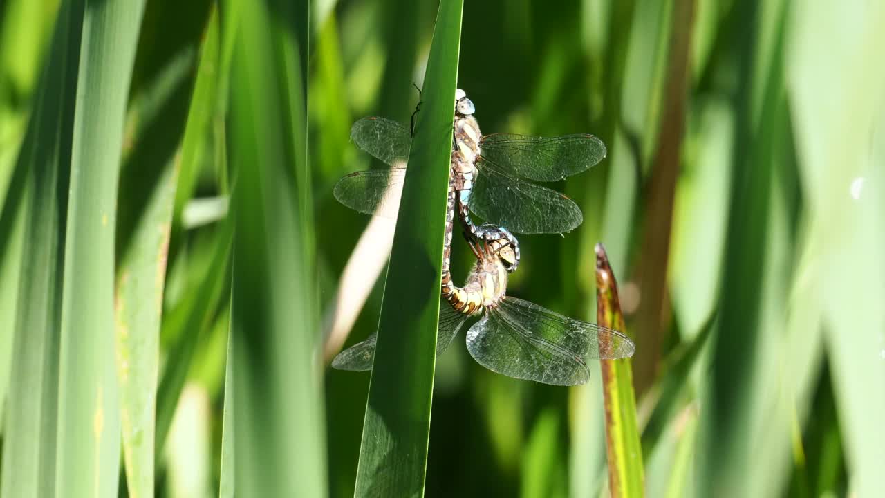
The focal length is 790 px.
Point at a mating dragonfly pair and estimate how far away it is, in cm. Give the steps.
Position in the image: (491, 243)
Opposite edges: (393, 122), (563, 384)
Size in pixels = sqrt((563 - 393)**2 + (384 - 122)**2) = 312 px
Real size ~ 8.9 cm
Distance from the camera = focal length * real size / size in pixels = 790 * 8.9 / 312 = 22.5 cm
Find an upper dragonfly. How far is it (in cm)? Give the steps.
Position in the image: (491, 169)
Opposite edges: (340, 180), (594, 164)
Size in pixels = sqrt((594 - 340)**2 + (180 - 164)**2) = 255 px
Real size ~ 7.2 cm
Distance from the camera = focal length * real size / size in pixels = 790 * 7.2 / 255 = 22.3 cm
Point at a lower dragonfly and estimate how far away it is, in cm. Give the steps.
Position in the image: (507, 324)
Opposite edges: (340, 353), (632, 353)
Size in pixels = 632 - 340 = 292 px
Real size ~ 8.3 cm
Distance from the camera = focal length * real size / size in pixels = 790 * 8.3 / 292 = 22.5 cm
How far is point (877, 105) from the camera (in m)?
0.196
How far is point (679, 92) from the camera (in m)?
0.226
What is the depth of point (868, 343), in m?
0.192
